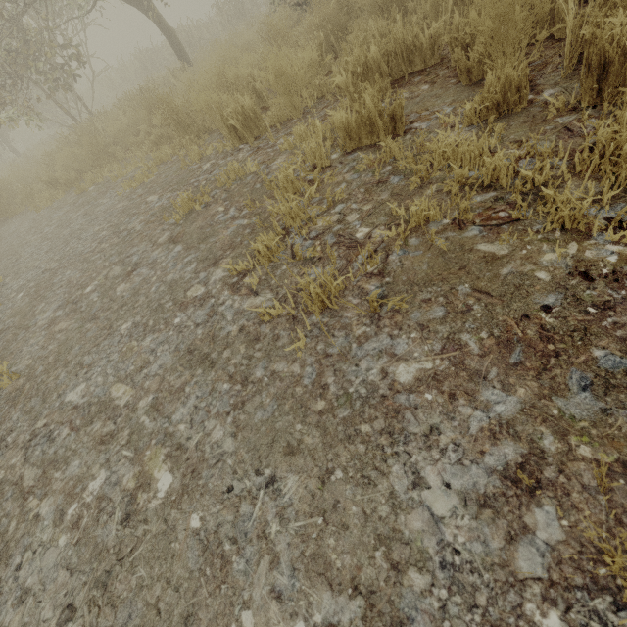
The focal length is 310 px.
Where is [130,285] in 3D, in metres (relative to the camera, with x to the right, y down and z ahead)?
(-1.49, -0.23, 2.56)

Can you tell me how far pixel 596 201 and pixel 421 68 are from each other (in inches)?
108

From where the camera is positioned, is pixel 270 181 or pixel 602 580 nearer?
pixel 602 580

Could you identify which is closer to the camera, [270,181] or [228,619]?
[228,619]

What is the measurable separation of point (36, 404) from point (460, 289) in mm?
2546

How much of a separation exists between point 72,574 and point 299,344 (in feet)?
3.92

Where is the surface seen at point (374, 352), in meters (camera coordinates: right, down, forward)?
(0.25, 0.16, 1.26)

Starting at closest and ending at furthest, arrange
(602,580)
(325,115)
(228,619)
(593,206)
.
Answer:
(602,580)
(228,619)
(593,206)
(325,115)

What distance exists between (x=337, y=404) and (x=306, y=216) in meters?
1.40

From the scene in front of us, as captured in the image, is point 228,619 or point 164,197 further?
point 164,197

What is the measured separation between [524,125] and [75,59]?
1223cm

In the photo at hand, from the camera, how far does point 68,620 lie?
106 cm

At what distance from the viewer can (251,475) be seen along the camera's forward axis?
1.13 meters

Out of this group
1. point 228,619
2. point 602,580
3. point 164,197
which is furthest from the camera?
point 164,197

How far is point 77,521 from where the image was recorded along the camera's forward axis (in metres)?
1.30

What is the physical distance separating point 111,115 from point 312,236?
9460mm

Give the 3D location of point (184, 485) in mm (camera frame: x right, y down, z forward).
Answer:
(-498, 665, 1213)

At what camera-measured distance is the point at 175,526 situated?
3.68 ft

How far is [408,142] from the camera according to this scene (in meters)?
2.29

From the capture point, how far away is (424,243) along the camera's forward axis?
5.10ft

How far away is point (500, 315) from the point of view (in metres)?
1.16

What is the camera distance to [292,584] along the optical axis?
0.88 metres

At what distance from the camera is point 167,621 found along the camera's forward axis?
0.94 metres
